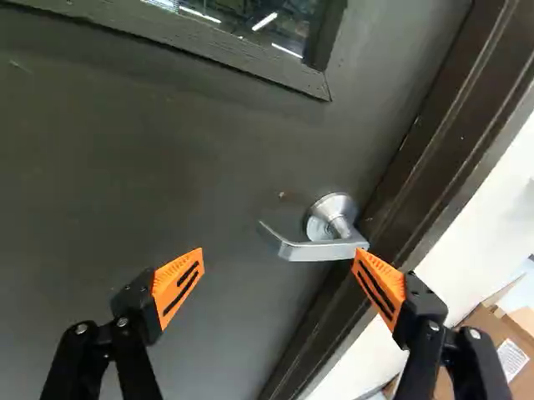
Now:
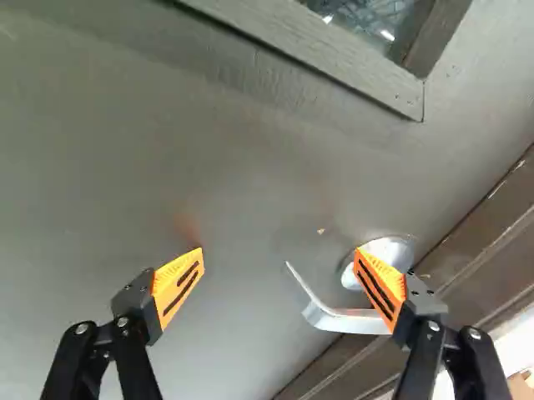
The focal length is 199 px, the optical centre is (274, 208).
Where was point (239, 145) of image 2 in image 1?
[206, 135]
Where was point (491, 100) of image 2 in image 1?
[378, 78]
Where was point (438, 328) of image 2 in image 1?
on the gripper
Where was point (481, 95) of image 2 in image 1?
[370, 75]
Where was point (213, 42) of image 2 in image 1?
[175, 64]
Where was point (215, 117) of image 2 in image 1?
[185, 116]
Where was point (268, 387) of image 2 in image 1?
[272, 355]
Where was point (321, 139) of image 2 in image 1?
[265, 122]
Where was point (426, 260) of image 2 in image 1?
[369, 207]
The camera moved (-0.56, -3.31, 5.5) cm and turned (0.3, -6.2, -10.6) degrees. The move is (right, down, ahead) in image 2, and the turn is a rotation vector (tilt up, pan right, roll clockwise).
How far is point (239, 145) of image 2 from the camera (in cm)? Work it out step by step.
Match in image 1: (206, 135)
Lens distortion: small
Corrected for the turn = (206, 135) rotated by (-0.3, 6.2, 10.6) degrees = (243, 129)
Parallax in y = 129 - 145 = -16 px
Pixels from centre = 129 - 208 = -79 px
Depth = (focal length * move down - pixels from centre * move ahead) / parallax = (199 * (-3.31) - (-79) * 5.5) / (-16) = (-658.69 - (-434.5)) / (-16) = -224.19 / (-16) = 14.0 cm
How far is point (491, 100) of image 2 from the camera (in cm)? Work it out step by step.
Match in image 1: (378, 78)
Lens distortion: too large to triangulate
Depth ~ 14.6 cm
